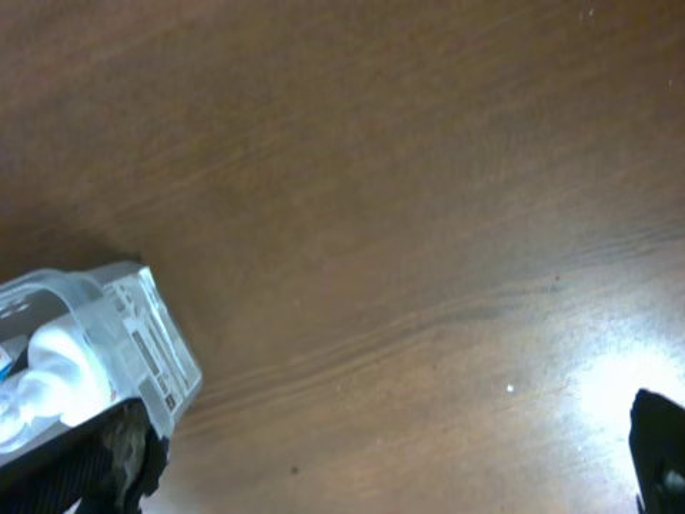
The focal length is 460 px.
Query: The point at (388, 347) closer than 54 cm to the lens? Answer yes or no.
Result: Yes
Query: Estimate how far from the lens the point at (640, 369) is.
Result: Roughly 34 cm.
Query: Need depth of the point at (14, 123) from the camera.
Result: 34 cm from the camera.
